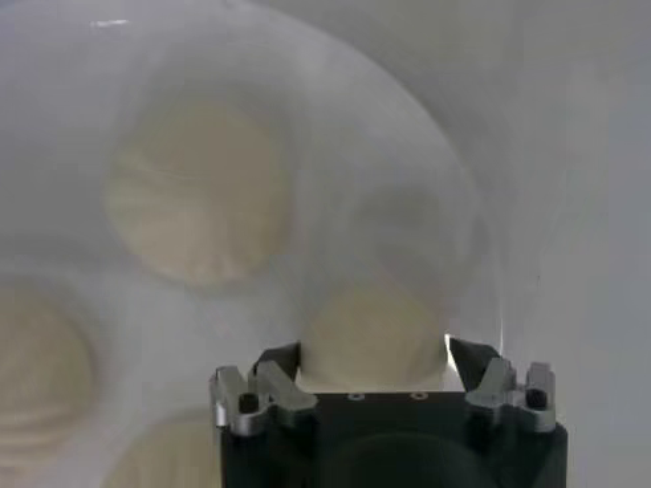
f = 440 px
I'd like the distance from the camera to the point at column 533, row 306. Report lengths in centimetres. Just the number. 26.5
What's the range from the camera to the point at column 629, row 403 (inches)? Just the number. 11.4
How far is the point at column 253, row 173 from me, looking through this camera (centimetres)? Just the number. 21.7
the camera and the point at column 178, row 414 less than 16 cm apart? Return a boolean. False
